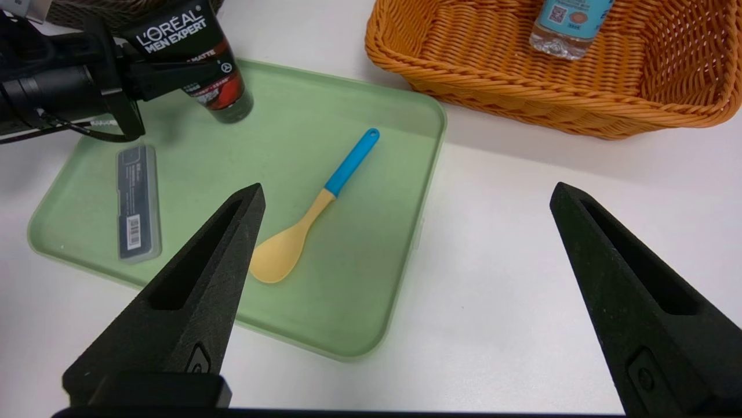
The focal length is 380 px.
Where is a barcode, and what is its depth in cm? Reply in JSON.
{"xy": [132, 221], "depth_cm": 36.6}
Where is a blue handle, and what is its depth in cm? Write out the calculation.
Pixel: (354, 158)
Opposite edges: (330, 192), (375, 128)
Size in pixels = sqrt((375 - 330)^2 + (192 - 128)^2) = 78 px
Actual size: about 7.8 cm
Depth = focal length * actual size / size in pixels = 380 * 7.8 / 78 = 38.0 cm
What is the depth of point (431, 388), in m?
0.305
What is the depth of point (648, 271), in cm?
8.5
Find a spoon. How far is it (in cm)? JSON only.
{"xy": [276, 254], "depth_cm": 34.8}
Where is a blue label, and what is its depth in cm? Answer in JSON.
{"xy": [573, 18], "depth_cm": 33.6}
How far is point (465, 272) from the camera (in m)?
0.335
